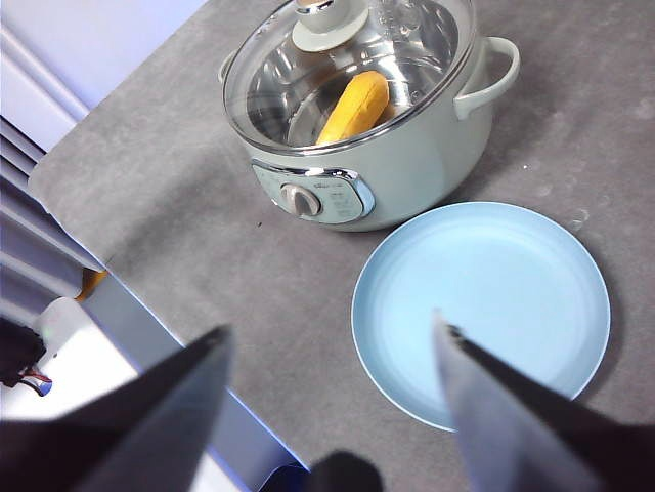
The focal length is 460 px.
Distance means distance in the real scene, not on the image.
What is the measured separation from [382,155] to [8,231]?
1.45 metres

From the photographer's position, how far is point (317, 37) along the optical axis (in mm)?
390

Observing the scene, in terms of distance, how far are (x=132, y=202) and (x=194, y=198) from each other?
103mm

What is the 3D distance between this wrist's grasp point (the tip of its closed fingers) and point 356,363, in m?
0.29

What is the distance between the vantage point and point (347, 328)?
1.406ft

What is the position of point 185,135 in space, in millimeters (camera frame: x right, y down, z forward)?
(-219, -158, 675)

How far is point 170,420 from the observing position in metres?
0.09

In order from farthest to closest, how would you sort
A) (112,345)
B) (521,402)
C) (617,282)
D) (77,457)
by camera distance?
(112,345) > (617,282) > (521,402) > (77,457)

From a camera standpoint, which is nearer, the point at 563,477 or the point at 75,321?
the point at 563,477

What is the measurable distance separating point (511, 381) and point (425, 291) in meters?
0.32

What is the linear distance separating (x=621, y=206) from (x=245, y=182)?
40.6cm

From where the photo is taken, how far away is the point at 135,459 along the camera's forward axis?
0.257 ft

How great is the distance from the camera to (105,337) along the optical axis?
0.53 metres

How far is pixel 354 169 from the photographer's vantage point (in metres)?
0.38

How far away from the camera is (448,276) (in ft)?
1.36

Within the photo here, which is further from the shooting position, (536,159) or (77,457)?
(536,159)

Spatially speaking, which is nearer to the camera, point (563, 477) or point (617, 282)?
point (563, 477)

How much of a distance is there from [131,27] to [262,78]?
92.7cm

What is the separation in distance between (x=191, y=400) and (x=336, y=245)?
0.39m

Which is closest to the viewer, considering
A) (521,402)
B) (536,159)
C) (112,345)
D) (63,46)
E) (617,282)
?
(521,402)

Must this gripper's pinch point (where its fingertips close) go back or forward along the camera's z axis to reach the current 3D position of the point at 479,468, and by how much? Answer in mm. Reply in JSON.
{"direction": "back", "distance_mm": 30}

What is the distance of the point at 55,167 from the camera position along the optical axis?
0.74m

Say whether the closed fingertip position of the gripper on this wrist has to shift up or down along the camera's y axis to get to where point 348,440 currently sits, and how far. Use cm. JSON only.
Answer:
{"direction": "down", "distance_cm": 13.3}

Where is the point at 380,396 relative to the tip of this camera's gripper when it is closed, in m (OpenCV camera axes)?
(0.037, 0.101, 0.252)

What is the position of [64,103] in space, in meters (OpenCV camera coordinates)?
(-0.744, -0.389, 1.274)

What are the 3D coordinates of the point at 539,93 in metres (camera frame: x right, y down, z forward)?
(0.218, -0.161, 0.495)

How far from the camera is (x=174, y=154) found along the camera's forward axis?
66.1 cm
